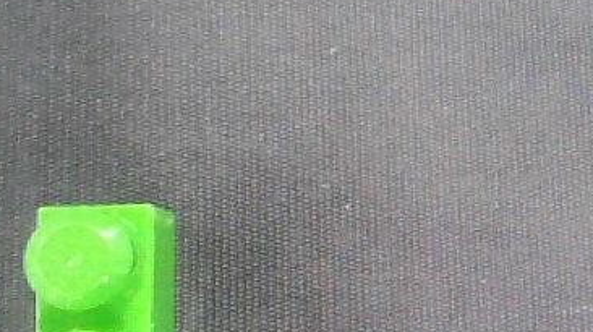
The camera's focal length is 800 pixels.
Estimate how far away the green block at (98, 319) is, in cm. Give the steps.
Real size: about 3.9 cm
Edge pixels: (36, 319), (174, 319)
Size in pixels = 174 - 36 = 138 px
Depth = focal length * real size / size in pixels = 800 * 3.9 / 138 = 22.6 cm
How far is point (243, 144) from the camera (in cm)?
26.1
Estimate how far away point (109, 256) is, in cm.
21.2
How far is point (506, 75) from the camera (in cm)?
27.4
